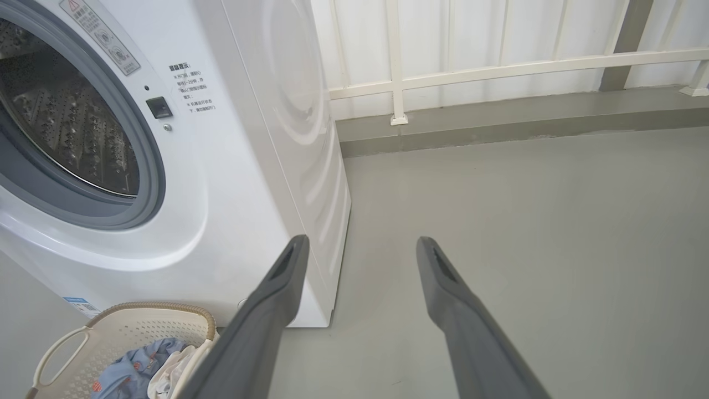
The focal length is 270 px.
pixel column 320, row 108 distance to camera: 56.3 cm.
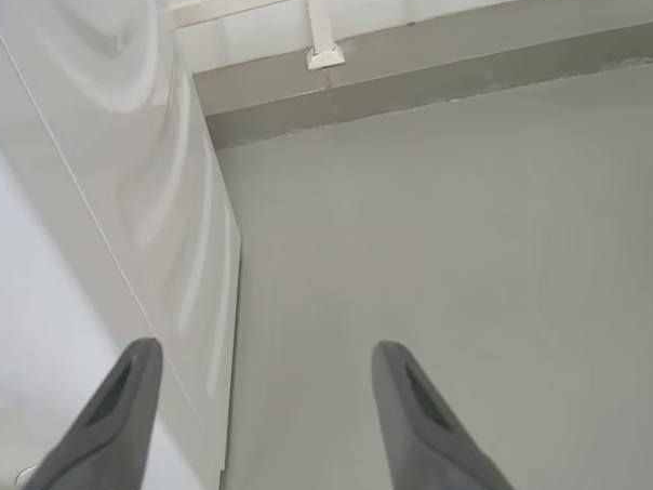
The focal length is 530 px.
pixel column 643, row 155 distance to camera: 78.9 cm.
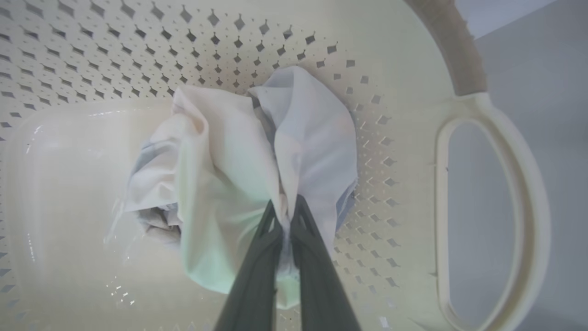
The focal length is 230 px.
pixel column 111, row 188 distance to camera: 17.7 cm.
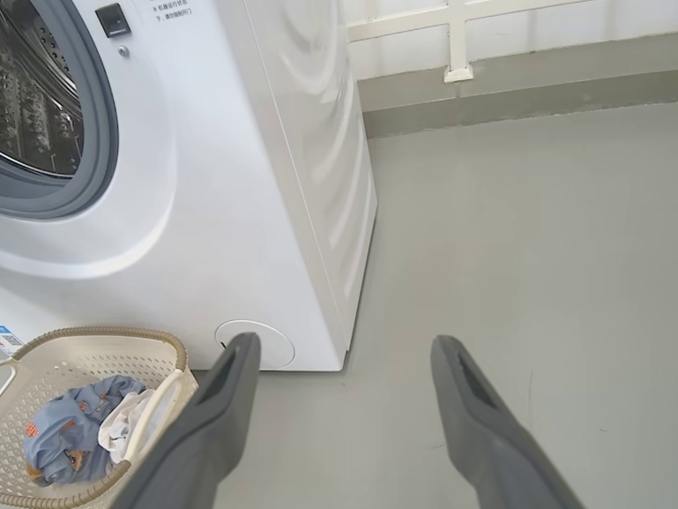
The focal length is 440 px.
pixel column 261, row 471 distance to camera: 50.4 cm.
